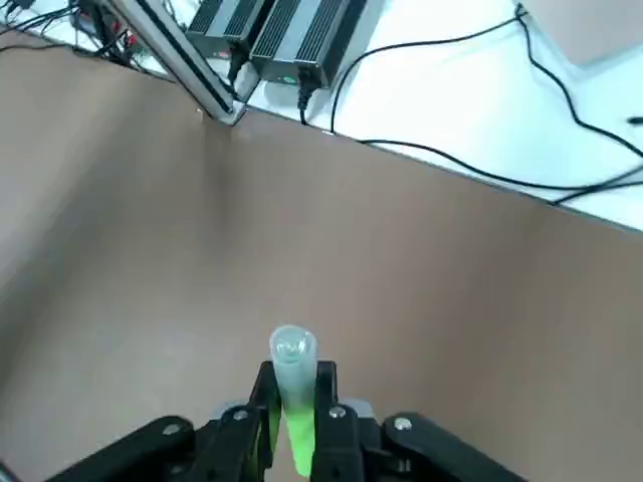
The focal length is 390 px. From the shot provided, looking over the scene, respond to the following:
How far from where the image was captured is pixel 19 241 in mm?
646

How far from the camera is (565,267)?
0.409m

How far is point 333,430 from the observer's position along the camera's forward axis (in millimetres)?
102

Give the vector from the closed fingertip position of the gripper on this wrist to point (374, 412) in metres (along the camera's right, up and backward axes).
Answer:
(0.064, -0.127, -0.259)

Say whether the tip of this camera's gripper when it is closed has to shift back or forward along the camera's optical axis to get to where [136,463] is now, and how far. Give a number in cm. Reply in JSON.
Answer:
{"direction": "back", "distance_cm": 6.6}

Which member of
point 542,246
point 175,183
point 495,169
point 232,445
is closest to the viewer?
point 232,445

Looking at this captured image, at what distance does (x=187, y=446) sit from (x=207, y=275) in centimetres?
44.0

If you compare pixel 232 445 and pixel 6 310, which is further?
pixel 6 310

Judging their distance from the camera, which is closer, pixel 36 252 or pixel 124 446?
pixel 124 446

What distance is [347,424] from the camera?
0.104 m

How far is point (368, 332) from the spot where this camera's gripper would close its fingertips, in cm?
29.8

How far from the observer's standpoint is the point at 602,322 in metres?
0.383

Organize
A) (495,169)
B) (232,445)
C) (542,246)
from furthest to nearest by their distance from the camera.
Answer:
(495,169) > (542,246) > (232,445)

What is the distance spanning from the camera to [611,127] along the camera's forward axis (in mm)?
450

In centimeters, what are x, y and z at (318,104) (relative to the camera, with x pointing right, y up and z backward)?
(-0.6, 20.3, -57.1)

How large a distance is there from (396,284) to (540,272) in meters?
0.153

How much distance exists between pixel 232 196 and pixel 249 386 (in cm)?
25.9

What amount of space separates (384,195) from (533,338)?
23.2 cm

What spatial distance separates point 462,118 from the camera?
1.650ft

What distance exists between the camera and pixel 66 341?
1.815 feet

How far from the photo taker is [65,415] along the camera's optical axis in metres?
0.514

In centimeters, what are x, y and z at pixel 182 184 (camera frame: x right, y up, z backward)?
(-21.3, 8.9, -58.9)

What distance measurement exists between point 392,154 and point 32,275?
0.587 meters

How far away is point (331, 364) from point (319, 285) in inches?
12.91

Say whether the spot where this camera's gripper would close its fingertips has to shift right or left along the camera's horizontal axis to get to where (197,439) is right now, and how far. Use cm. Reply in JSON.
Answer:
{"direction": "left", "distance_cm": 2.6}

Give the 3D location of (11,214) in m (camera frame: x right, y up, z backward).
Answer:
(-0.543, 0.049, -0.672)

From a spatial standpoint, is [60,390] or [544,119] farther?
[60,390]
